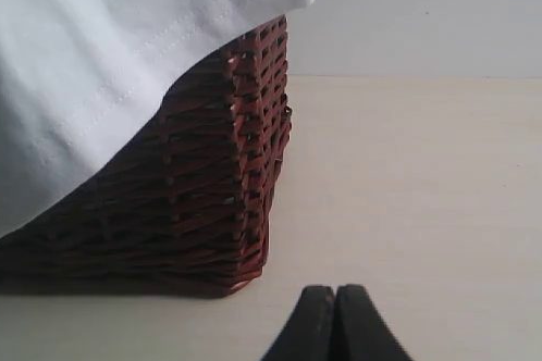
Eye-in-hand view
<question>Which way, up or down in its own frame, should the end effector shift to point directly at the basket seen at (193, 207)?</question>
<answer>down</answer>
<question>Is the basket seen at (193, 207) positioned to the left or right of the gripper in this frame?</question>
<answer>left</answer>
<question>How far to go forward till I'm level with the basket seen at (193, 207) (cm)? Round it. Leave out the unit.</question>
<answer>19</answer>
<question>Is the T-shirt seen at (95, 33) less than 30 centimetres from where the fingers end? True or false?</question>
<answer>True.</answer>
